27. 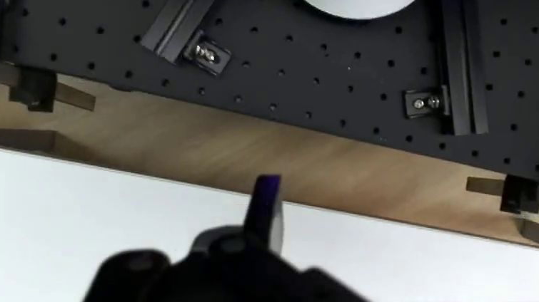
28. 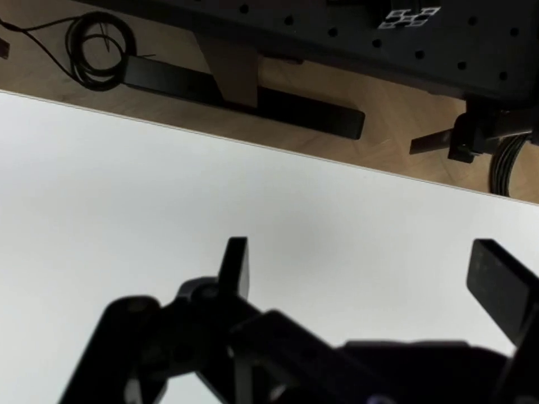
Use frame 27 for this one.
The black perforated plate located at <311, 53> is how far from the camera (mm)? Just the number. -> 443
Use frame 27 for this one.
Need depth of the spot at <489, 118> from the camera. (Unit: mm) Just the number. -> 438
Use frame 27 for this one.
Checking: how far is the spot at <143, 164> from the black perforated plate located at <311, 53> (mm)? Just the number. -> 888
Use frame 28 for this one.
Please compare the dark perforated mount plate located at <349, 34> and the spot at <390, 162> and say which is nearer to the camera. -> dark perforated mount plate located at <349, 34>
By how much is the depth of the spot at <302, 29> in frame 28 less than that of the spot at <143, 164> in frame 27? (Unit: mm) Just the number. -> 990
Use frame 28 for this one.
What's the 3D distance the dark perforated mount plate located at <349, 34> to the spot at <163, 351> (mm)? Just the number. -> 234
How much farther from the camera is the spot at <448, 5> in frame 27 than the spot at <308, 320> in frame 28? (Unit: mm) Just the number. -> 88
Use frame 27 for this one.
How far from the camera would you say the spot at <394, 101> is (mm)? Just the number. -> 443
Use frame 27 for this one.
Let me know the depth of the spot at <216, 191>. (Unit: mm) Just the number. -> 489
